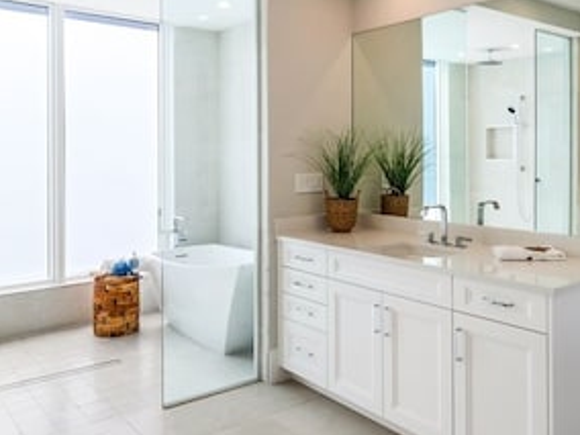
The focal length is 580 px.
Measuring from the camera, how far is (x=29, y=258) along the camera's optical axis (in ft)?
16.0

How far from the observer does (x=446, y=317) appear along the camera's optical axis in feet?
8.18

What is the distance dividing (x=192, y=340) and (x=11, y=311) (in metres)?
1.81

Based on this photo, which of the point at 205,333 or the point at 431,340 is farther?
the point at 205,333

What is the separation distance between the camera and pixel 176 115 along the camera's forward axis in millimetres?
3537

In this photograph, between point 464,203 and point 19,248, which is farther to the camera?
point 19,248

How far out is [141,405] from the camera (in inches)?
136

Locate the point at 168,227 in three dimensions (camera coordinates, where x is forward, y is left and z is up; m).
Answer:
(3.57, 0.71, -0.05)

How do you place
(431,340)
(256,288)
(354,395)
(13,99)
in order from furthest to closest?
(13,99), (256,288), (354,395), (431,340)

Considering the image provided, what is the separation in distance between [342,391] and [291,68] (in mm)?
1946

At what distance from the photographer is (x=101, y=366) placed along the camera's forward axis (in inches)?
161

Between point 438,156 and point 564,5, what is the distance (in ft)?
3.83

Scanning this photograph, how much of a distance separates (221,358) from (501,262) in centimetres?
194

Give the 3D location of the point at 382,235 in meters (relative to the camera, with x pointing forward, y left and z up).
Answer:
(3.56, -0.59, -0.10)

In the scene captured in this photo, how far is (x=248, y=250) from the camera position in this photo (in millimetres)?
3707

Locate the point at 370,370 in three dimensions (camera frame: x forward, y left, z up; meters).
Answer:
(2.92, -0.41, -0.75)

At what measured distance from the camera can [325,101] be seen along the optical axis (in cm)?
380

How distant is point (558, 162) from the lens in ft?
9.20

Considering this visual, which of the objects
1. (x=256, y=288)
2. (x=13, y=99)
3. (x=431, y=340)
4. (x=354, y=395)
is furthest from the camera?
(x=13, y=99)

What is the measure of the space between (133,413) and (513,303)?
7.10 ft

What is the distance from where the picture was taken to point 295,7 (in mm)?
3642

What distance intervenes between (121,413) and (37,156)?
8.03ft
